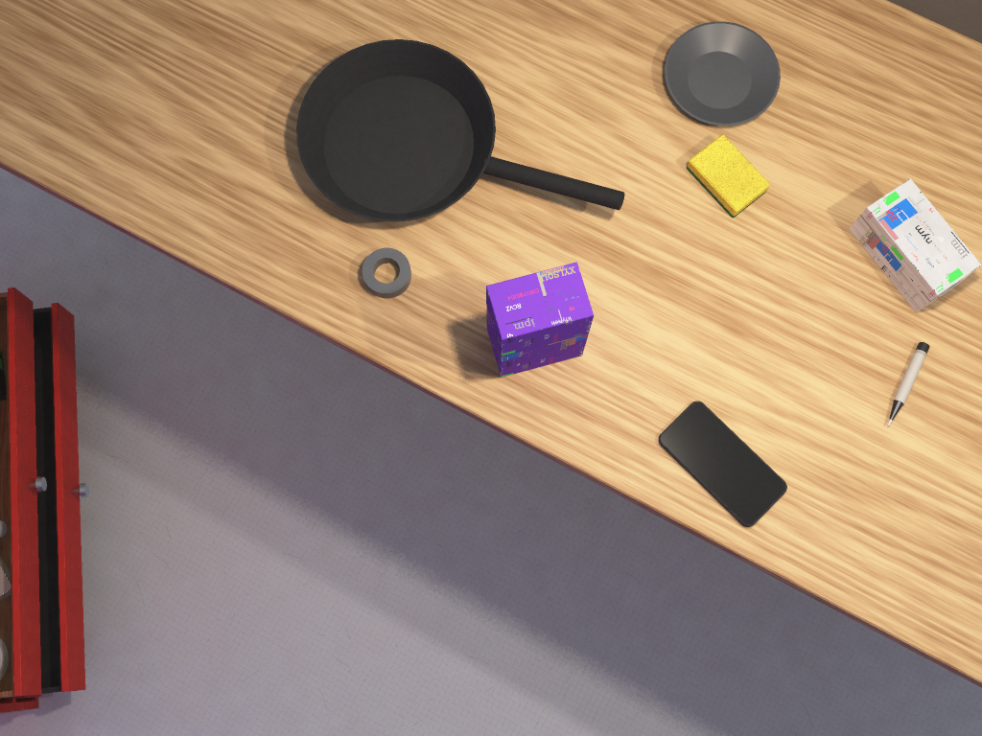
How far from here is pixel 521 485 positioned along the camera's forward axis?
7.184 feet

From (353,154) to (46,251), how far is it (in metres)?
1.17

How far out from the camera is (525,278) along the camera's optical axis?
47.08 inches

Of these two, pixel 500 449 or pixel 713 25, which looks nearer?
pixel 713 25

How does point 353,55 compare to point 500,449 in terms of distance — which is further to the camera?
point 500,449

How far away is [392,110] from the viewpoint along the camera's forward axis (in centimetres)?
141.9

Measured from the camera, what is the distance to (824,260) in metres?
1.37

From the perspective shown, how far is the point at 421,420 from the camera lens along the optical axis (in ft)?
7.29

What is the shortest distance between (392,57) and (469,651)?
3.781 feet

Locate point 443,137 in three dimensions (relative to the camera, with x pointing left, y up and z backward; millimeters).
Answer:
(59, 286, -1410)

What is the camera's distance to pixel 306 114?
4.532 ft

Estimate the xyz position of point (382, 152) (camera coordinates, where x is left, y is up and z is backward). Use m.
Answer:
(0.134, 0.266, -1.405)

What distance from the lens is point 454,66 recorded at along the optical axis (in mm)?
1398

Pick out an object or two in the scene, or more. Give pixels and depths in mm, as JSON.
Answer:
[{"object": "marker", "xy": [908, 379], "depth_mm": 1322}]

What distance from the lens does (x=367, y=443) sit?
221.1cm

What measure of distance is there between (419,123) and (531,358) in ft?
1.14

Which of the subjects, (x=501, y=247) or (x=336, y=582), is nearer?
(x=501, y=247)

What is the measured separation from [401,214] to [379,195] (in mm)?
39
